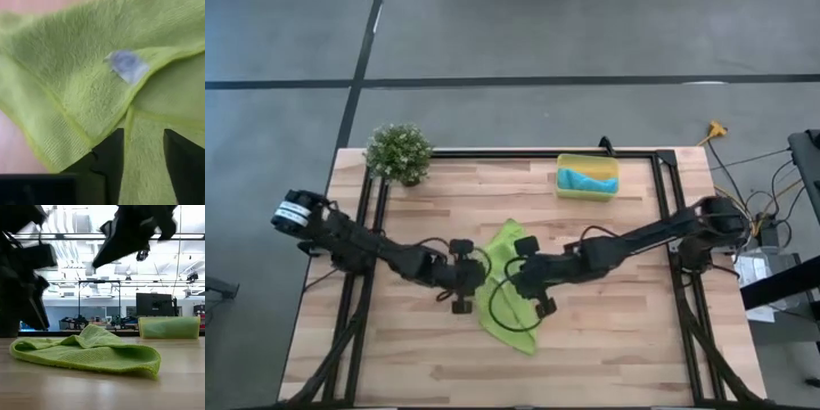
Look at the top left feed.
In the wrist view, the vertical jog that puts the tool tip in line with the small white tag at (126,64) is 34 millimeters up.
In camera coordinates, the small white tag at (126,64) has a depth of 150 millimeters.
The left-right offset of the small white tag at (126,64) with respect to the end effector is 11 millimeters left.
